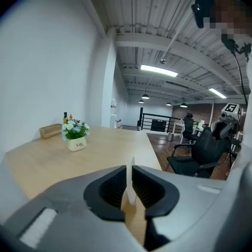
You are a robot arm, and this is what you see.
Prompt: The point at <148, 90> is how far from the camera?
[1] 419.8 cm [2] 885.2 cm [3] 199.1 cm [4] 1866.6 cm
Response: 1

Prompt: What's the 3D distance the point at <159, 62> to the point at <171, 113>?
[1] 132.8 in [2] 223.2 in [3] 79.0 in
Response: 1

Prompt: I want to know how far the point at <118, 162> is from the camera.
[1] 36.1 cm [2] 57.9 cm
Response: 1

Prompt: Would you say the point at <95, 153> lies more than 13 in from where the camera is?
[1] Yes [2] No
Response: 1

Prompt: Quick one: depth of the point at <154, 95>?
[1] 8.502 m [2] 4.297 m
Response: 2

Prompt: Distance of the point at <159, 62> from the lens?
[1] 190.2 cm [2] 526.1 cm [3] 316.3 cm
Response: 1

